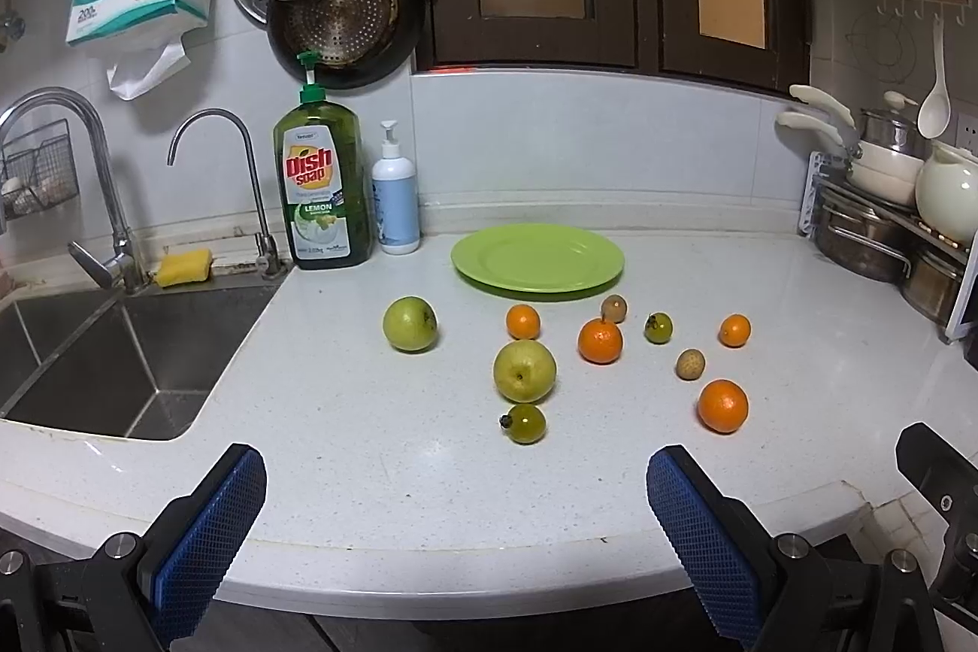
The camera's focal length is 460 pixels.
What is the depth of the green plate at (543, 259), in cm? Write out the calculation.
Real size ≈ 22.1 cm
Edges: (452, 258), (623, 258)
Apparent size = 623 - 452 = 171 px
Distance from the camera = focal length × real size / apparent size = 460 × 22.1 / 171 = 59.5 cm
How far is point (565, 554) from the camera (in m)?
0.24
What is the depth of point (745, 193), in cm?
69.4
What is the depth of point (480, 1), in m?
0.61
